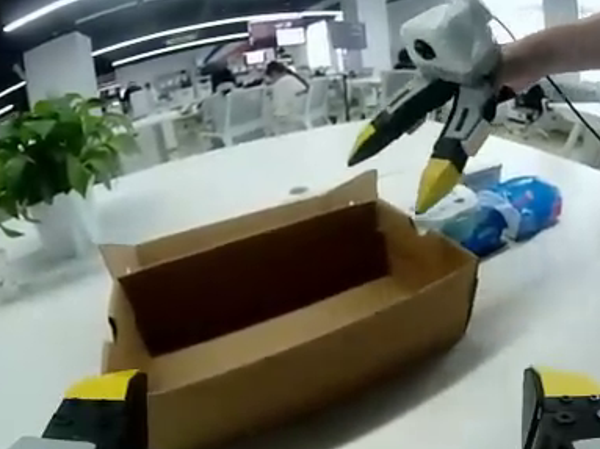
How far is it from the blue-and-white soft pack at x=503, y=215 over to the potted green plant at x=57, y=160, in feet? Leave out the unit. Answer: 2.2
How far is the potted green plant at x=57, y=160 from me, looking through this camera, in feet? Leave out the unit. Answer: 1.5
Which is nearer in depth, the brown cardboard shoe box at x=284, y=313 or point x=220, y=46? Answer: brown cardboard shoe box at x=284, y=313
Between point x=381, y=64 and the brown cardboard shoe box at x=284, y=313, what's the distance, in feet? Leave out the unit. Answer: 22.7
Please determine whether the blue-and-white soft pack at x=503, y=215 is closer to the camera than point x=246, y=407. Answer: nope
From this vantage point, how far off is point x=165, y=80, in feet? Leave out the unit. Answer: 19.3
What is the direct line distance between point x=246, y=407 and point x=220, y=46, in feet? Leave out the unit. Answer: 23.2
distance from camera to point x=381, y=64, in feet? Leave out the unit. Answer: 20.2
